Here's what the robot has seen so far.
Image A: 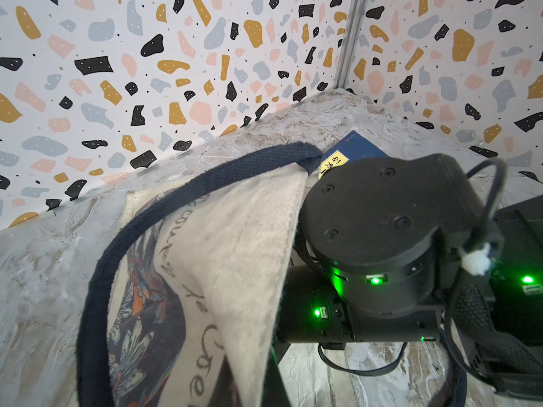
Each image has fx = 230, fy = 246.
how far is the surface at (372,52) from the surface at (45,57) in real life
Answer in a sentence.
My estimate is 78.0 centimetres.
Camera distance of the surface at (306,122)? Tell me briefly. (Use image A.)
About 64.4 centimetres.
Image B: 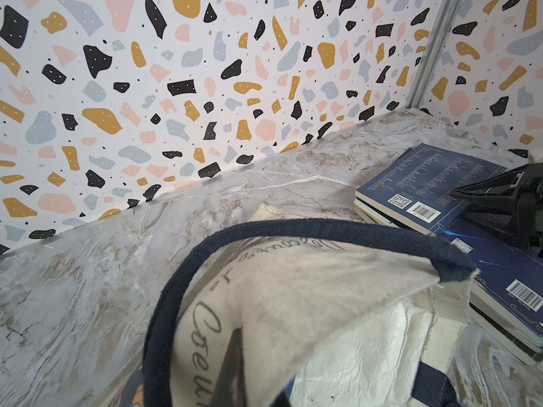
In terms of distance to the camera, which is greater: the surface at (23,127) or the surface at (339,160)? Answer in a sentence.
The surface at (339,160) lies farther out.
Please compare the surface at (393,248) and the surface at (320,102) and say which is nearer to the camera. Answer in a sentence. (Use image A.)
That's the surface at (393,248).
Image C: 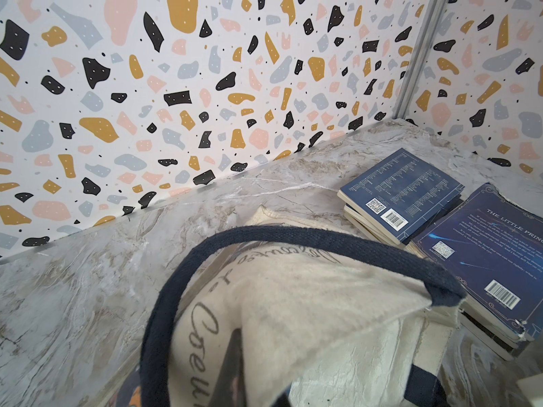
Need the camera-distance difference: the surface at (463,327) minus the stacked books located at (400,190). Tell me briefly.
About -9.6 centimetres.
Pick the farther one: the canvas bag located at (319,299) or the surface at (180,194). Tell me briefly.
The surface at (180,194), I'd say.
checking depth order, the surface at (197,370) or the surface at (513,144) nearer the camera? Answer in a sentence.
It looks like the surface at (197,370) is nearer.
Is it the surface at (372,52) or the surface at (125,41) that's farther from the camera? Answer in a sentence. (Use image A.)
The surface at (372,52), it's more distant.
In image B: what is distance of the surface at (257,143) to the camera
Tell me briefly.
Looks like 60.4 centimetres.
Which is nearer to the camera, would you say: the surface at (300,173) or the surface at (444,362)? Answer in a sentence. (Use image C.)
The closer one is the surface at (444,362).
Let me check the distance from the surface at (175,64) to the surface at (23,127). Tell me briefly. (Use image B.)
Estimated: 27.5 centimetres.
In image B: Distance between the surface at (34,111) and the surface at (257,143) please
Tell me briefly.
Best guess: 43.4 centimetres.
